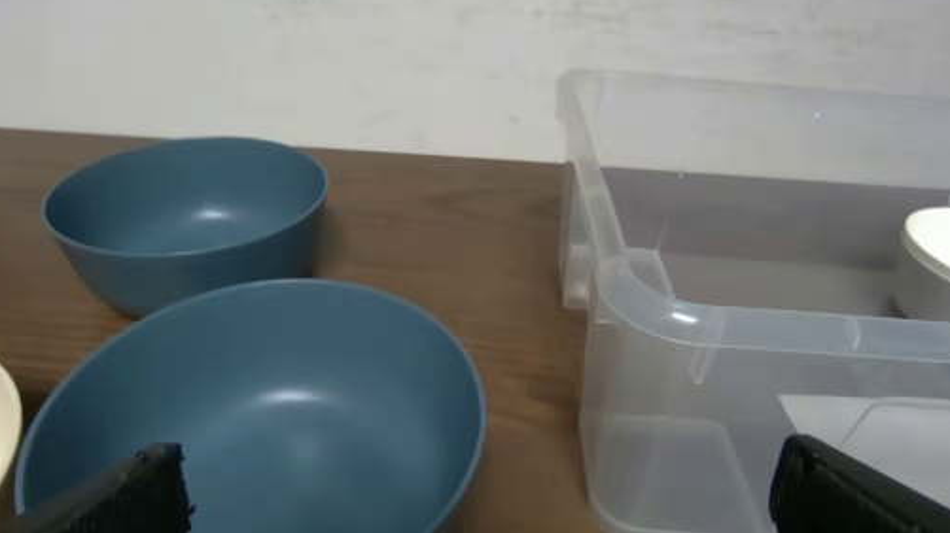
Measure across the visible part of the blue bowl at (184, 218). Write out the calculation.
Real size ≈ 15.5 cm
Edges: (64, 250), (326, 185)
Size in pixels = √((326 - 64)² + (250 - 185)²) = 270 px
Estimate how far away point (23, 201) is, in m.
0.494
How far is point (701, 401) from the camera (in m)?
0.212
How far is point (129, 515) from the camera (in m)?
0.082
